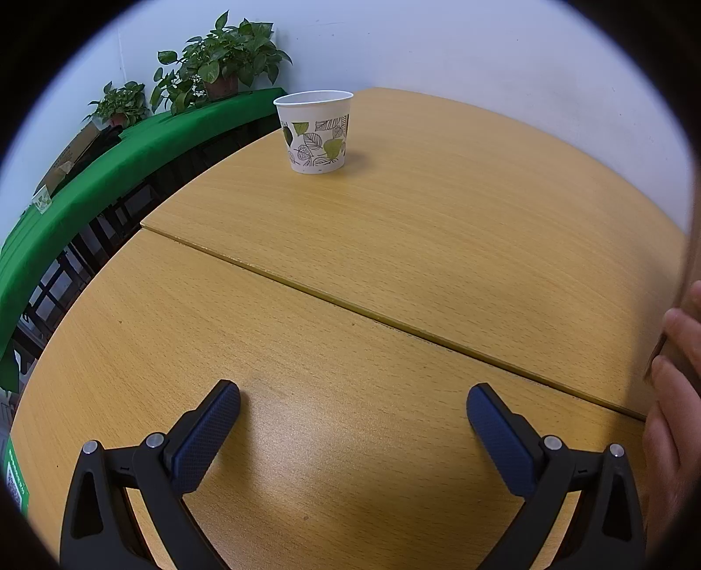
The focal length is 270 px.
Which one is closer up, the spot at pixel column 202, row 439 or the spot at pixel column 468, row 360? Going with the spot at pixel column 202, row 439.
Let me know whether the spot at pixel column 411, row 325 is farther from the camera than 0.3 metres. no
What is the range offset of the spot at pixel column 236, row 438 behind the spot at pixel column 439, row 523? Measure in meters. by 0.022 metres
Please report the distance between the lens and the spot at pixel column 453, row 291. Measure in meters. 0.143 metres, roughly.
